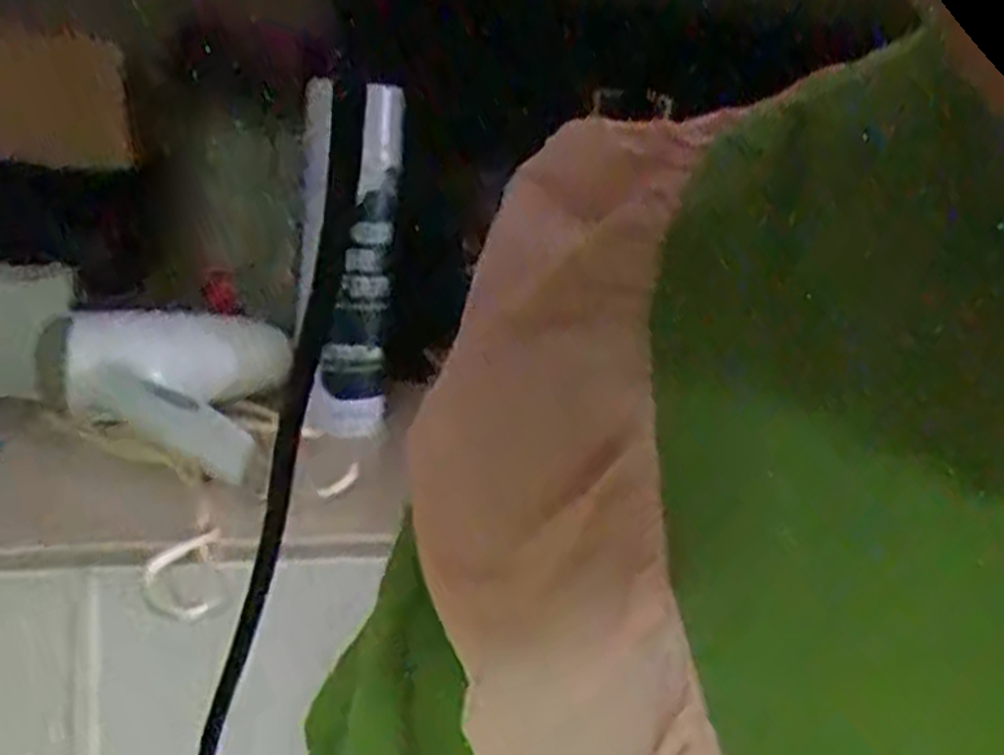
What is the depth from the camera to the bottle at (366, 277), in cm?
61.3
